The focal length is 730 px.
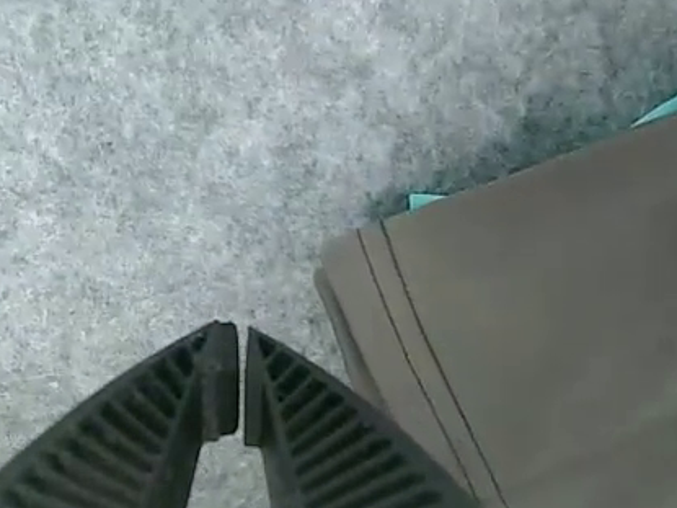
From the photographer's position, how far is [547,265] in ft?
0.67

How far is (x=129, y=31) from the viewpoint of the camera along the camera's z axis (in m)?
0.20

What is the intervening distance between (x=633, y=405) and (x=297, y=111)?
0.13 m

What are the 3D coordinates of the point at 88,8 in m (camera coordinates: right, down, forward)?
(-0.070, -0.069, 0.201)

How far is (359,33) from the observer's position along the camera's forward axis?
8.32 inches

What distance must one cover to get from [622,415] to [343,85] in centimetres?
12.6

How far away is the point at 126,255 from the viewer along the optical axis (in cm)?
22.7

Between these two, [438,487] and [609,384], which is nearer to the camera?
[438,487]

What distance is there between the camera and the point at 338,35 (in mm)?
211

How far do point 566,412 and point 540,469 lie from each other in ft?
0.06

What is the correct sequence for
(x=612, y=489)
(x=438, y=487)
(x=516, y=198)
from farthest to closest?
(x=612, y=489)
(x=516, y=198)
(x=438, y=487)

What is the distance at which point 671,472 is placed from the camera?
229 millimetres

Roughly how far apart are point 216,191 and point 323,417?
0.13 m

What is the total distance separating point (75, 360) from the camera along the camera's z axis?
0.775 feet

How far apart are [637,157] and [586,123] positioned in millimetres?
34

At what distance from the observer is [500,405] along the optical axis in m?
0.21

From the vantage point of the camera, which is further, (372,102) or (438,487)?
(372,102)

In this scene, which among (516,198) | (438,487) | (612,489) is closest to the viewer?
(438,487)

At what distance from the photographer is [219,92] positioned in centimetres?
21.4

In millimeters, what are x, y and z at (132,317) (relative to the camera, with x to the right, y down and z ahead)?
(-66, 21, 234)

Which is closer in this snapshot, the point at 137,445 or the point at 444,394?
the point at 137,445

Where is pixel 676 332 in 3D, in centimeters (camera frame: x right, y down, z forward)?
(9.5, 2.2, 21.7)

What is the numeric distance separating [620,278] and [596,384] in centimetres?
3.2
